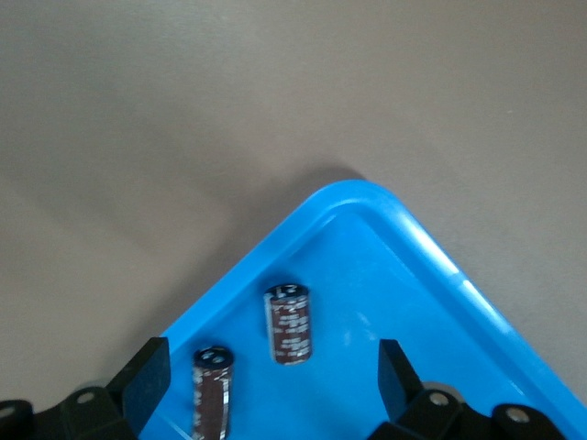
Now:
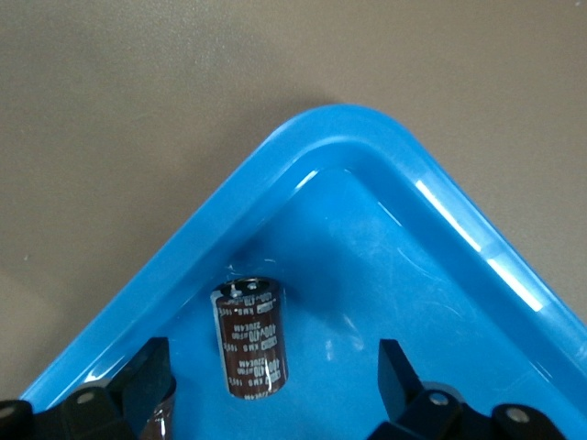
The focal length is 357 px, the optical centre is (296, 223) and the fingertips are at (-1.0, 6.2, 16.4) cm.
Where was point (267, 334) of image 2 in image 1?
[301, 322]
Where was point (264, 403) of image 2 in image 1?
[297, 368]
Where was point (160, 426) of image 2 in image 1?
[221, 383]
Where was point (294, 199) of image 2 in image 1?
[320, 233]
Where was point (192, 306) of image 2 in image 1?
[248, 303]
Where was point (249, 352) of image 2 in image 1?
[290, 334]
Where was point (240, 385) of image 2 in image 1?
[283, 355]
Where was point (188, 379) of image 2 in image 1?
[241, 353]
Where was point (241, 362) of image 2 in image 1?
[284, 340]
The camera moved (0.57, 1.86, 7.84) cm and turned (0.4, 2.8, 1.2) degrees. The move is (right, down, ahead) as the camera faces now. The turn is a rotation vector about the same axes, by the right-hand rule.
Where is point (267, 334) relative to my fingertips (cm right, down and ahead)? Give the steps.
In image 1: (301, 322)
Lens distortion: small
Corrected for the turn = (301, 322) rotated by (-0.4, -2.8, -1.2) degrees = (286, 325)
Shift in x = 286 - 267 = 19 px
Pixels from centre = 286 - 296 = -10 px
Depth = (focal length * move right - pixels from centre * move ahead) / shift = (357 * 0.57 - (-10) * 7.84) / 19 = (203.49 - (-78.4)) / 19 = 281.89 / 19 = 14.8 cm
Right of the camera = (x - centre x) * depth / focal length = (267 - 296) * 14.8 / 357 = -1.2 cm
Down from the camera = (y - centre y) * depth / focal length = (334 - 223) * 14.8 / 357 = 4.6 cm
Offset = (right, down, depth) - fingertips = (-1.2, 4.6, 14.8) - (-1.0, 6.2, 16.4) = (-0.2, -1.6, -1.6) cm
If I closed now, would that point be between the fingertips? maybe
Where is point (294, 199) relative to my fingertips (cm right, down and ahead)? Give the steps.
In image 1: (320, 233)
Lens distortion: small
Corrected for the turn = (320, 233) rotated by (-0.4, -2.8, -1.2) degrees = (303, 235)
Shift in y = 235 - 199 = 36 px
Pixels from centre = 235 - 223 = 12 px
Depth = (focal length * move down - pixels from centre * move ahead) / shift = (357 * 1.86 - 12 * 7.84) / 36 = (664.02 - 94.08) / 36 = 569.94 / 36 = 15.8 cm
Right of the camera = (x - centre x) * depth / focal length = (294 - 296) * 15.8 / 357 = -0.1 cm
Down from the camera = (y - centre y) * depth / focal length = (199 - 223) * 15.8 / 357 = -1.1 cm
Offset = (right, down, depth) - fingertips = (-0.1, -1.1, 15.8) - (-1.0, 6.2, 16.4) = (0.9, -7.3, -0.6) cm
If I closed now, would that point be between the fingertips? no
